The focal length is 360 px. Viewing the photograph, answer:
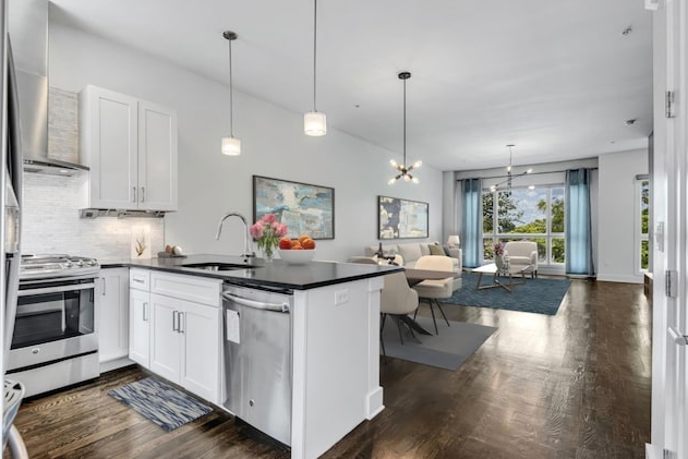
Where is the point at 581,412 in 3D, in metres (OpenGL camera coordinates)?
(1.54, -1.19, -2.34)

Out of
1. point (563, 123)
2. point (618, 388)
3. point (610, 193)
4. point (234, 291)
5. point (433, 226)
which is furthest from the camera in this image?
point (433, 226)

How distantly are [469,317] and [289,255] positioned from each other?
3.07 meters

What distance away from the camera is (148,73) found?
143 inches

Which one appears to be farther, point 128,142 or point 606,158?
point 606,158

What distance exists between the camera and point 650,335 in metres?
4.07

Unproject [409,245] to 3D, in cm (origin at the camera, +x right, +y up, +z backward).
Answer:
(144, -36, -796)

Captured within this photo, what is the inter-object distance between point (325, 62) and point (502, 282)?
246 inches

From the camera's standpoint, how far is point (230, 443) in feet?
6.51

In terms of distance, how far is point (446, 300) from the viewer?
588cm

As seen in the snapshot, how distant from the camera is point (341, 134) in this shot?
6445 mm

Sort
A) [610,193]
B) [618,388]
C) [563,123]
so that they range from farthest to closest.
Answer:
[610,193], [563,123], [618,388]

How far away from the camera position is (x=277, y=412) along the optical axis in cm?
189

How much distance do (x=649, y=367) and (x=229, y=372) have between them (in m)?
3.45

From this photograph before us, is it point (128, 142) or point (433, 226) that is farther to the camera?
point (433, 226)

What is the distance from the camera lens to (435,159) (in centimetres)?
893

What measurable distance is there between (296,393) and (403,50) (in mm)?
3242

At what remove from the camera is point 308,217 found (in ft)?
18.3

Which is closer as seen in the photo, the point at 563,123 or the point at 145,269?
the point at 145,269

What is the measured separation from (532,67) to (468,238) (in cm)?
690

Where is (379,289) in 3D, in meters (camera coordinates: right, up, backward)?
(0.24, -0.39, -2.37)

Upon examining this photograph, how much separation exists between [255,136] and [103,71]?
1.79 meters

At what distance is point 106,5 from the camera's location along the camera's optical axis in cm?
283
